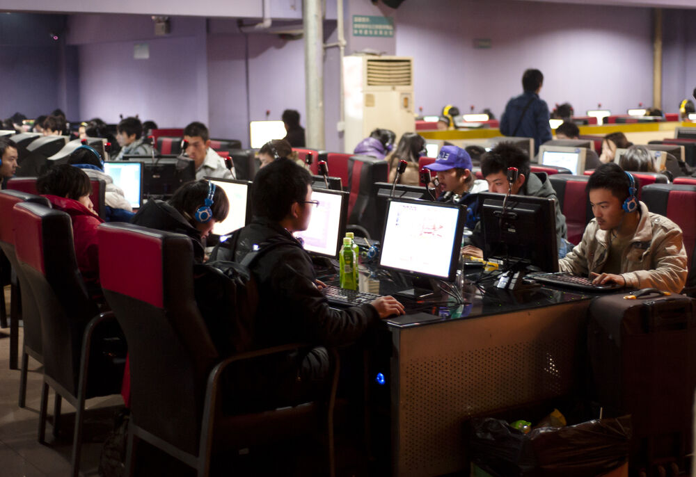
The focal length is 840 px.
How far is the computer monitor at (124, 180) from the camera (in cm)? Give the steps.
Edge pixels: (133, 161), (133, 209)
Actual size ~ 32.4 cm
Size in the image = 209 - 161 = 48 px
Depth = focal length * actual size / size in the image = 840 * 32.4 / 48 = 567.0 cm
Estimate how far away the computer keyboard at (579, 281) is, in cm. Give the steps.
Edge pixels: (528, 274), (620, 290)
Actual size ~ 35.9 cm
Size in the image = sqrt((620 - 528)**2 + (290 - 274)**2) = 93 px
Depth = focal length * actual size / size in the image = 840 * 35.9 / 93 = 324.3 cm
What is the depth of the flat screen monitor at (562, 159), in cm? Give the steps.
Edge pixels: (538, 158), (585, 161)
Actual size ~ 38.4 cm
Size in the image = sqrt((585 - 538)**2 + (161 - 158)**2) = 47 px
Depth = focal length * actual size / size in the image = 840 * 38.4 / 47 = 686.3 cm
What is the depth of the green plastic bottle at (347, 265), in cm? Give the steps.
Edge pixels: (348, 232), (348, 290)
Actual size ~ 22.1 cm
Size in the image = 290 - 232 = 58 px
Depth = focal length * actual size / size in the image = 840 * 22.1 / 58 = 320.1 cm
